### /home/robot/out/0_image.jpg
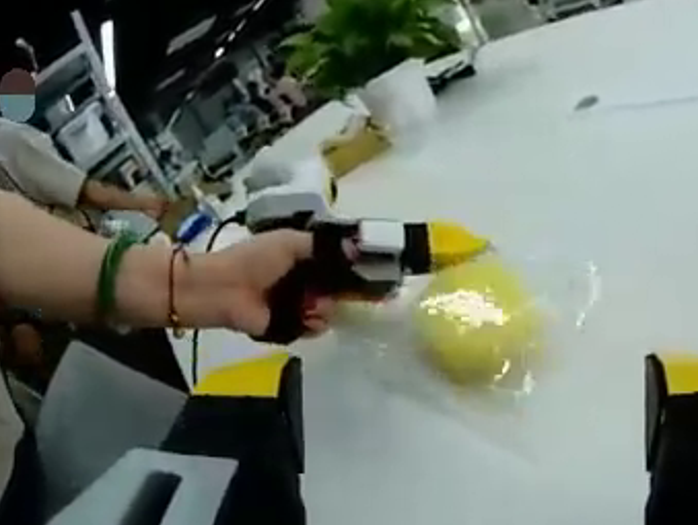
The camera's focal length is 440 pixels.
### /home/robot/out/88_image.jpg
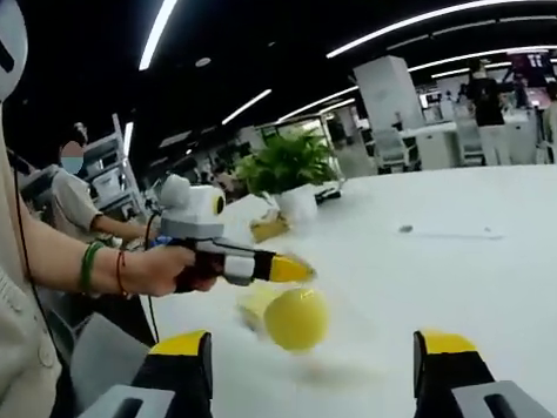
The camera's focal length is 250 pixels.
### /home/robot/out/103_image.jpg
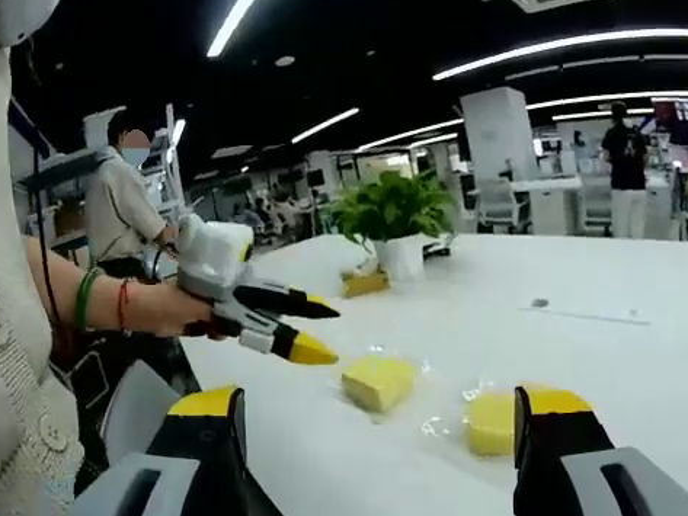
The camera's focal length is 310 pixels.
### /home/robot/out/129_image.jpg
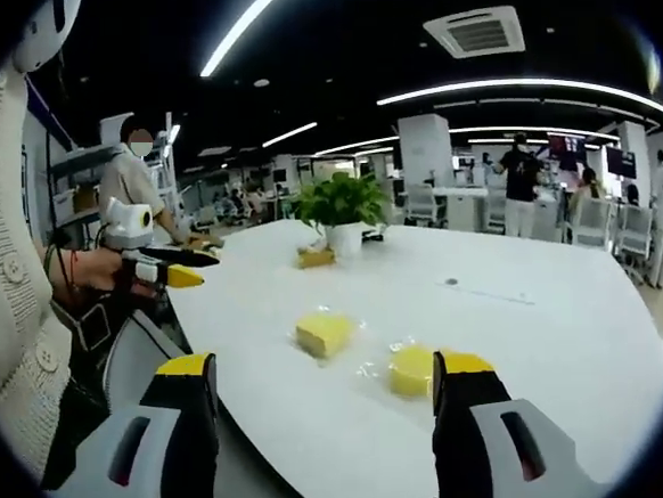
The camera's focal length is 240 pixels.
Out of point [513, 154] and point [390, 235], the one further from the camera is point [513, 154].
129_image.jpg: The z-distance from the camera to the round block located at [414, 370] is 0.294 meters.
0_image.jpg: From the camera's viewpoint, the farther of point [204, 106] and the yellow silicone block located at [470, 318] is point [204, 106].
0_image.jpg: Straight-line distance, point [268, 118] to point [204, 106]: 0.927 meters.
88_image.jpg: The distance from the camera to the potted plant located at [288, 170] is 0.839 meters.
